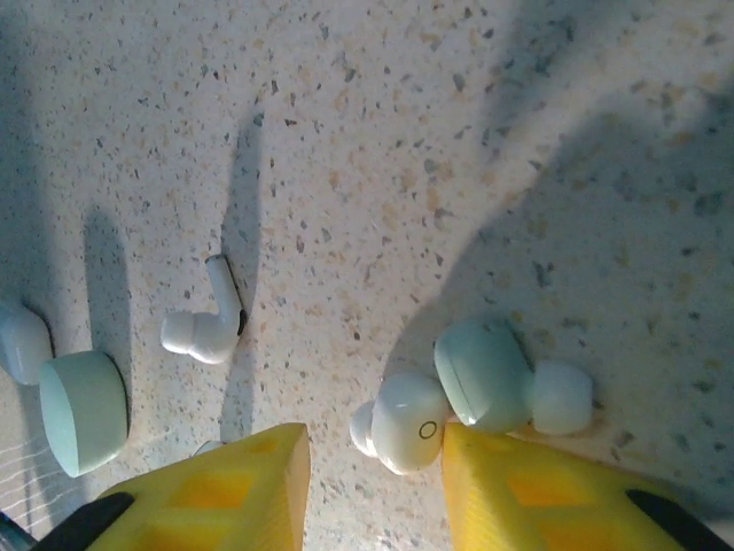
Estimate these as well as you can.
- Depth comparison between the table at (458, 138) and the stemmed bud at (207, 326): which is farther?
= stemmed bud
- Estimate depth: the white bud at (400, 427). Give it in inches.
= 3.6
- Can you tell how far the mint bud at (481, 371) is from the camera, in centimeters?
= 8.0
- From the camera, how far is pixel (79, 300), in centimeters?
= 22.4
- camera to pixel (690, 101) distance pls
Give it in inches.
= 2.4
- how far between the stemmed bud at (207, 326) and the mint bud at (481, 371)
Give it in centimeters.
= 8.5
